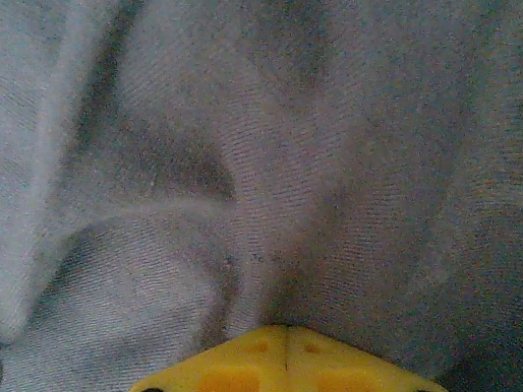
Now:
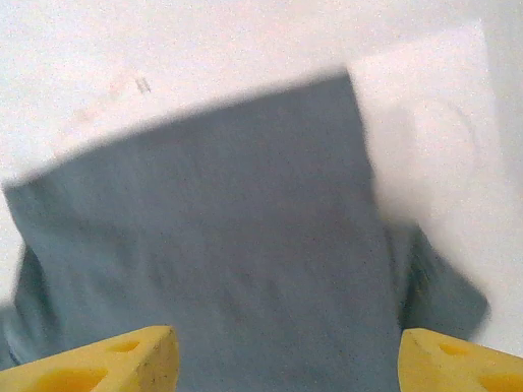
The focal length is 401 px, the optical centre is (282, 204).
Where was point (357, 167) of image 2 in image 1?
out of view
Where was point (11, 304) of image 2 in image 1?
out of view
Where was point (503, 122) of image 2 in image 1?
out of view
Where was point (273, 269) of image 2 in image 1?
out of view
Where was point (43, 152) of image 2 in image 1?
out of view
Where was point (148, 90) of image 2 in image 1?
out of view
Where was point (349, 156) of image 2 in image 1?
out of view
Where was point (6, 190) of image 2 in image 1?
out of view
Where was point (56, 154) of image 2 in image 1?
out of view
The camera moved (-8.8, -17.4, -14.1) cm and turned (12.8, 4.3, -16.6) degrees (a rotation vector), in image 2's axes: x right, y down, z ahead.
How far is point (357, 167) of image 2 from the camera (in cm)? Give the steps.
In image 1: out of view, so can't triangulate
Depth ≈ 19.0 cm
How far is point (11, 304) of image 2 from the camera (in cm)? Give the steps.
In image 1: out of view, so can't triangulate
Depth ≈ 25.1 cm
